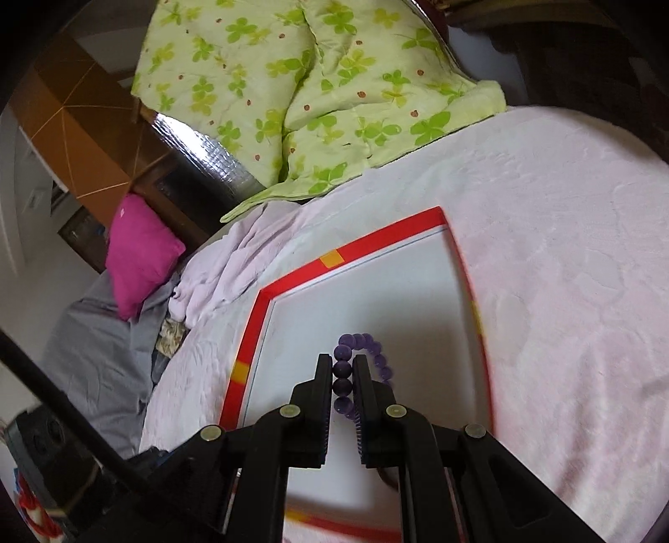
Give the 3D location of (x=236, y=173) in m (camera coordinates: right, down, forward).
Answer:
(-0.394, -0.468, 0.854)

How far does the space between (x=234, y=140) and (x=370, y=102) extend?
456 millimetres

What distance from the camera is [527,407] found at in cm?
12.0

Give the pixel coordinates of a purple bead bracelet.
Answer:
[368, 347]

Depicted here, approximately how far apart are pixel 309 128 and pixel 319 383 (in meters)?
0.716

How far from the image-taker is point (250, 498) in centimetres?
4.3

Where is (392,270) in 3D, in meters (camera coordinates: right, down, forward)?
(0.053, -0.025, 0.253)

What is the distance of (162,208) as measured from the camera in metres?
0.730

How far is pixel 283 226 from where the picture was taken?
513mm

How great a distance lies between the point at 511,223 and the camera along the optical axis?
0.202 metres

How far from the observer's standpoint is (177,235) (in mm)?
771

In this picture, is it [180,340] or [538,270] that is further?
[180,340]

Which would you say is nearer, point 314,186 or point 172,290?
point 314,186

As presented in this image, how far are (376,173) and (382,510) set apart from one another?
1.608 feet

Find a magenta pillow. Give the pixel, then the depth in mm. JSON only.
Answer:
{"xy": [139, 255], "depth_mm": 652}

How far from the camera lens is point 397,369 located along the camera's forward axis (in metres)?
0.190

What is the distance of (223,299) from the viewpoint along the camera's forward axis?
1.800 ft

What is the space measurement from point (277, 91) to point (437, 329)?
735 millimetres

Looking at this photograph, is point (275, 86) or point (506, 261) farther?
point (275, 86)
